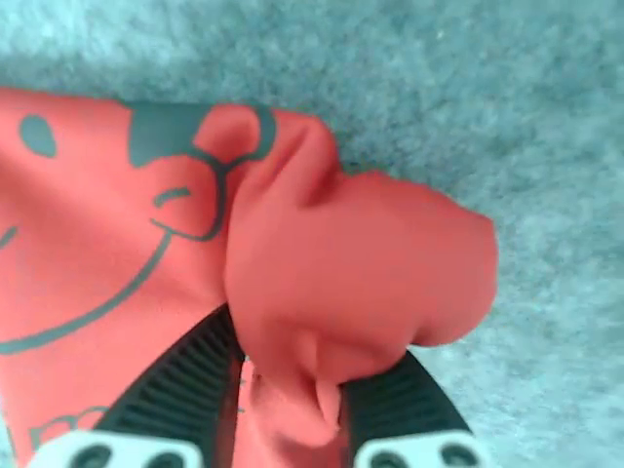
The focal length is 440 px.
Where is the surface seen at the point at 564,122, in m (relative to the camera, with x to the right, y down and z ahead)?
(0.053, -0.024, 0.096)

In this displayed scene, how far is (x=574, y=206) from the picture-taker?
106 mm

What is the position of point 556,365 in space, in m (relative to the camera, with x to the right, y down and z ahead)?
(0.070, 0.039, 0.132)

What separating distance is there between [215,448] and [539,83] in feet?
0.313

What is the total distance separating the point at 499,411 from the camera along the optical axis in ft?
0.466

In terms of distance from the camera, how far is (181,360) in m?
0.097

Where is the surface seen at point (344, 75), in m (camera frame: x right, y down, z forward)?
(0.005, -0.033, 0.090)

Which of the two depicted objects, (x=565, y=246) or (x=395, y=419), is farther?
(x=565, y=246)

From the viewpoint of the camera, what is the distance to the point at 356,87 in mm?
91

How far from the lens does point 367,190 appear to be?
0.320ft

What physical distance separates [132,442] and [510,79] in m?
0.098

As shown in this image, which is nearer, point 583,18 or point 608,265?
point 583,18

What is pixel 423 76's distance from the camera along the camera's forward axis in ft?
0.297

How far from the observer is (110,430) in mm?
79

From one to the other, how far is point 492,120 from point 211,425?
8.5 centimetres

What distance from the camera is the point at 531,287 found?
0.118 meters

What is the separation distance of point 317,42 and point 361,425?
7.5cm

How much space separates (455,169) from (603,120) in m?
0.032

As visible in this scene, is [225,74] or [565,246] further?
[565,246]

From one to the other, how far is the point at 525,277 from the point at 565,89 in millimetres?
48

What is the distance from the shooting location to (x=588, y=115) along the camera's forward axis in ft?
0.312
